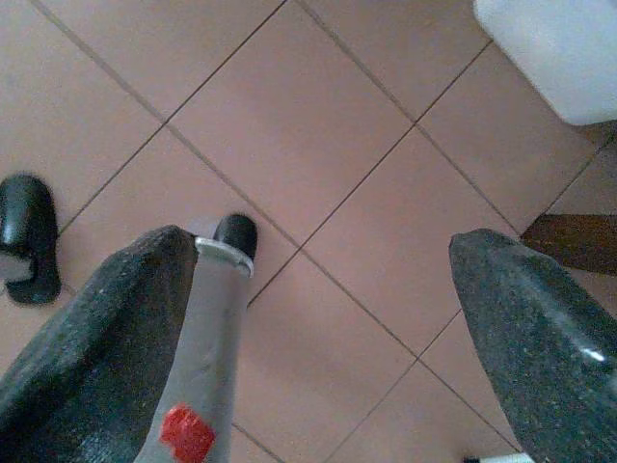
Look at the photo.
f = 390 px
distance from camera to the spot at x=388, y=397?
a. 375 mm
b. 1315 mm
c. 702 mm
c
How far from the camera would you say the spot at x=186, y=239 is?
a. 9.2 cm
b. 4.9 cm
a
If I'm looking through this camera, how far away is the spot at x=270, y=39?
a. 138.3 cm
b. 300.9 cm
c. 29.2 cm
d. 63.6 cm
d
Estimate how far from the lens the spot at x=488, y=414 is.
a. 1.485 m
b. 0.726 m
b
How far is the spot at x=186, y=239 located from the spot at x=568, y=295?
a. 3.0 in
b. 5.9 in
a
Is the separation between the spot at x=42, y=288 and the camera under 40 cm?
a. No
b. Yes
a
